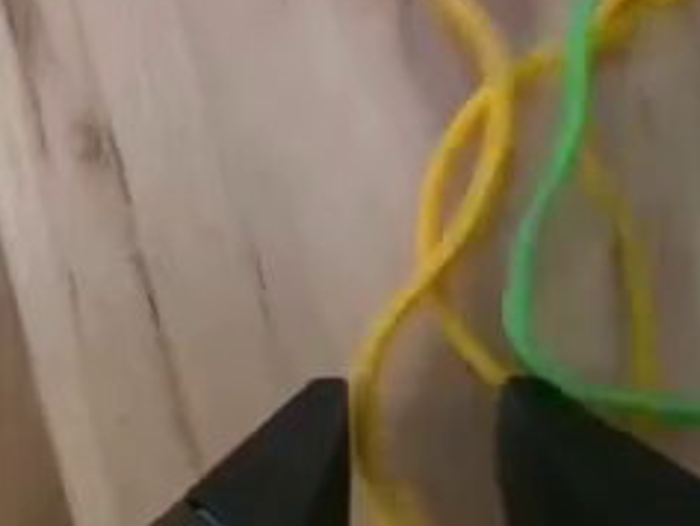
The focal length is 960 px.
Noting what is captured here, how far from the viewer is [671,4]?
11.3 cm

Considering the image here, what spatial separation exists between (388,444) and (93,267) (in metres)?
0.043

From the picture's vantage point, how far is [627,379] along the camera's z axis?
108mm

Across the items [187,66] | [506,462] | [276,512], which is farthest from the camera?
[187,66]

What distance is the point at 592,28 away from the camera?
11.3 cm

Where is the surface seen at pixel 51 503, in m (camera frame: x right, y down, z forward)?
(-0.037, 0.030, 0.118)

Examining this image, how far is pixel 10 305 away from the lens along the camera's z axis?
123 mm

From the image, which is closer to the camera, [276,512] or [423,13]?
[276,512]

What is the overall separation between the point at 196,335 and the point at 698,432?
2.35 inches

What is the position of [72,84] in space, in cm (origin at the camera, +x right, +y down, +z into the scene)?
(-3.6, -2.3, 12.5)

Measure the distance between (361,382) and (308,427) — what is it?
0.024 metres

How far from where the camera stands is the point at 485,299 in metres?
0.112

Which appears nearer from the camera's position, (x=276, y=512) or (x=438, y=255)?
(x=276, y=512)

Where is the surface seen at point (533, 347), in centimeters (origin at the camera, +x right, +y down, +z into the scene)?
(2.1, 1.0, 11.0)

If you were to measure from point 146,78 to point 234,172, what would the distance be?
1.8 centimetres

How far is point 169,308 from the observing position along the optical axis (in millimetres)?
119

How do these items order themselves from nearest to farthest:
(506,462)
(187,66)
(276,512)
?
(276,512), (506,462), (187,66)

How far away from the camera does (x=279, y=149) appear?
0.392 feet

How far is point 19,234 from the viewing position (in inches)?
4.88

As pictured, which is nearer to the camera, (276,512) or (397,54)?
(276,512)

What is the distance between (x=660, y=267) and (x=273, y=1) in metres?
0.058

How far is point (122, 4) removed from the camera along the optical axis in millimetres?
126

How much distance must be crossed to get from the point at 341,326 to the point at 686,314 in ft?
0.131
